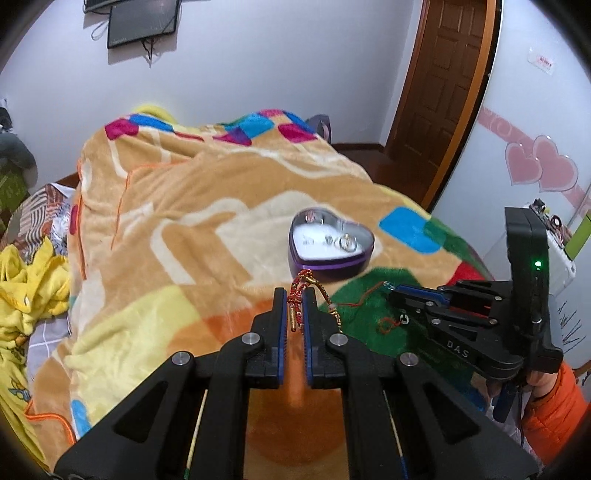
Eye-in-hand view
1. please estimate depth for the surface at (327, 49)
1.182 m
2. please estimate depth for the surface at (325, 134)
1.413 m
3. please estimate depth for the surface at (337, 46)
1.185 m
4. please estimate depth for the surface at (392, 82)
1.616 m
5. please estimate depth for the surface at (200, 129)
0.690 m
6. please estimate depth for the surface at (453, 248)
0.302 m
